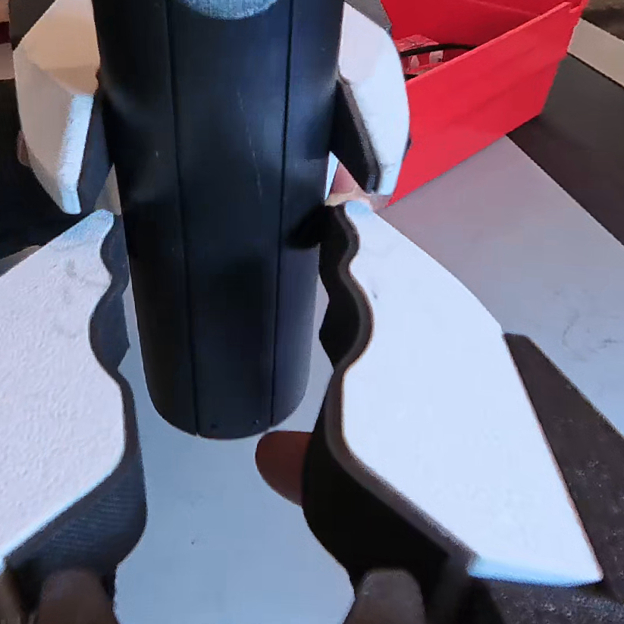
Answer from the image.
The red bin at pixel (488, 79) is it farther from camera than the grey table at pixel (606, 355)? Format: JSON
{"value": true}
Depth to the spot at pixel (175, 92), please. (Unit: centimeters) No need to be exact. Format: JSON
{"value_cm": 10}
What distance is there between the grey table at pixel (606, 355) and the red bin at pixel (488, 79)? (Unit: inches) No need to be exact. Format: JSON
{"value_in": 8}
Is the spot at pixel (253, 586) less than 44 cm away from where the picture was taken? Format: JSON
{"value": true}
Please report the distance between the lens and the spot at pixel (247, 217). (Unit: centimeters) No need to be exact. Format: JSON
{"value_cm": 12}
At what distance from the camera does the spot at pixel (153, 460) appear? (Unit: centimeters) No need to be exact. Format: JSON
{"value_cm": 30}
